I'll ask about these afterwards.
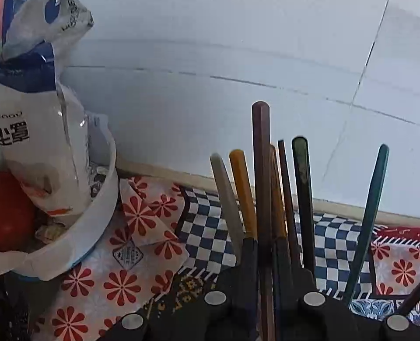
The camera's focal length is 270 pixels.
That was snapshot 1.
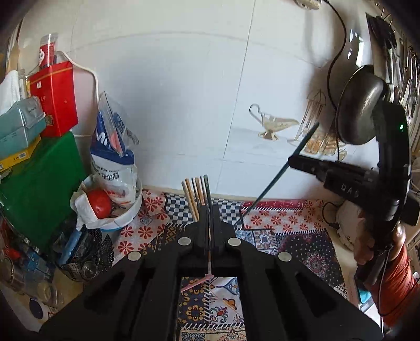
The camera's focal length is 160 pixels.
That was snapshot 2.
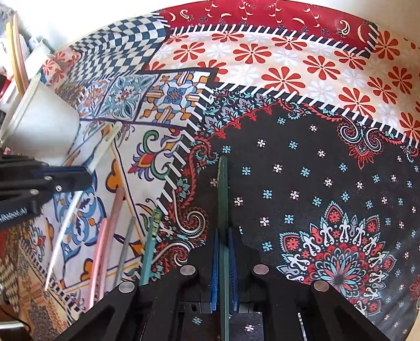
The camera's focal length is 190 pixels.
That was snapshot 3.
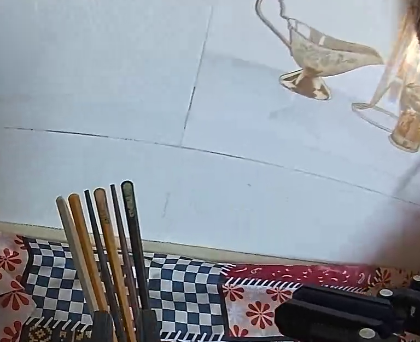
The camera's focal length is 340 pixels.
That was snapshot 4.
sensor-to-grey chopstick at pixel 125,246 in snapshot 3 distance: 14.0 centimeters
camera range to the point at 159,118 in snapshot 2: 34.9 centimeters
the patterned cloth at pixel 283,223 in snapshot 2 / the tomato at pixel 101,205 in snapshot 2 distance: 54.1 centimeters
